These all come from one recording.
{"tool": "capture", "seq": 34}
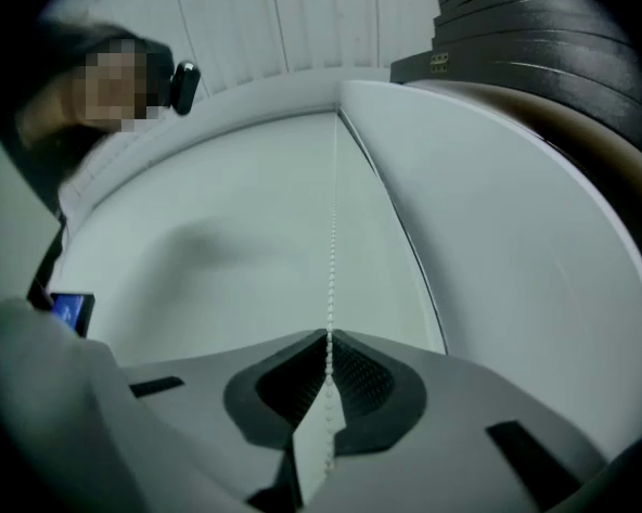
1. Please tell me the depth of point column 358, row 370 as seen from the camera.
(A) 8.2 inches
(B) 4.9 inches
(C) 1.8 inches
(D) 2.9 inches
D
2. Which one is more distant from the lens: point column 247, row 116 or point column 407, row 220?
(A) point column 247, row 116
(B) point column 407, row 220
A
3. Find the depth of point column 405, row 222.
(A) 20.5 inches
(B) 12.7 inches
B
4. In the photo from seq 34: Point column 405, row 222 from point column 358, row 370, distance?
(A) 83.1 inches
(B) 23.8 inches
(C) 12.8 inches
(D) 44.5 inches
C
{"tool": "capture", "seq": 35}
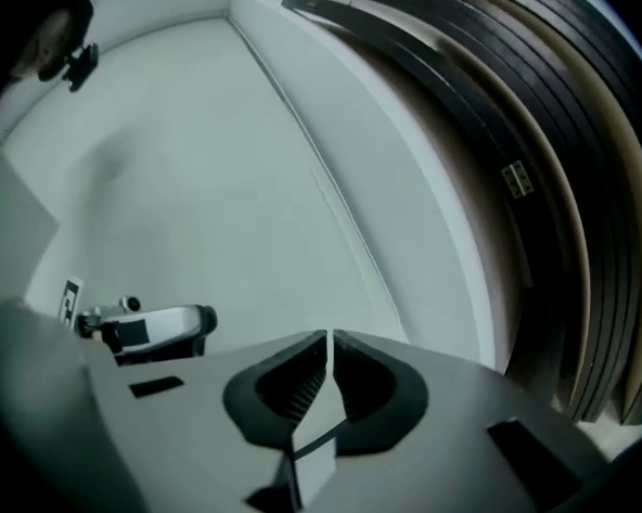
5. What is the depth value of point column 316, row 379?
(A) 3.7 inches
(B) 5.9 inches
A
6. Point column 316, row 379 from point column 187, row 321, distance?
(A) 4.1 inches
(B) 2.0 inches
A
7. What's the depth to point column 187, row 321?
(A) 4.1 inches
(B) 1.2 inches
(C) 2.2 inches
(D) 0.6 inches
A
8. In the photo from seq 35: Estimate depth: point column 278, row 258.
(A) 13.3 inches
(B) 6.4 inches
A
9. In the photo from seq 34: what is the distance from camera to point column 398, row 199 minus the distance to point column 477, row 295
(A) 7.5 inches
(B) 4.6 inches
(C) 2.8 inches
A
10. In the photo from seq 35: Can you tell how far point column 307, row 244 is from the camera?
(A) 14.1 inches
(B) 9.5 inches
A
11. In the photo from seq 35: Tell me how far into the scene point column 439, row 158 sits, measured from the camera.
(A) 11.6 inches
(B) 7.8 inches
B
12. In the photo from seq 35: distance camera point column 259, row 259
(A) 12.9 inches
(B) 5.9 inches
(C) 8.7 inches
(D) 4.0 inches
A
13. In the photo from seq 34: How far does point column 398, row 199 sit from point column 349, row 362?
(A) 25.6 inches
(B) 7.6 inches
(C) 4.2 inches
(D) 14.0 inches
D
